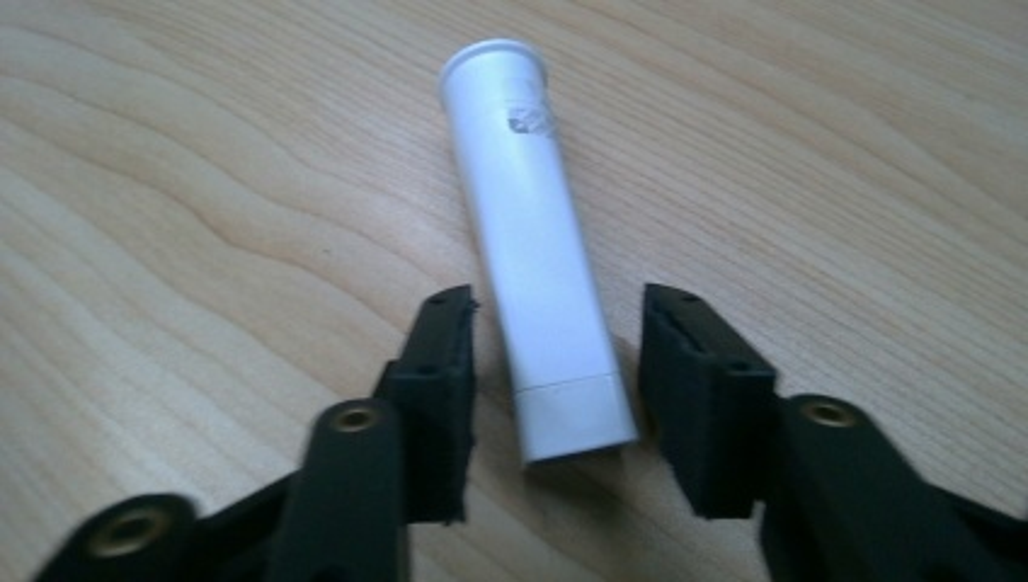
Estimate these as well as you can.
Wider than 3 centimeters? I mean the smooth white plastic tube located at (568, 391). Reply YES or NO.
NO
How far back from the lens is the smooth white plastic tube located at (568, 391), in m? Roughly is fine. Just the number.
0.09
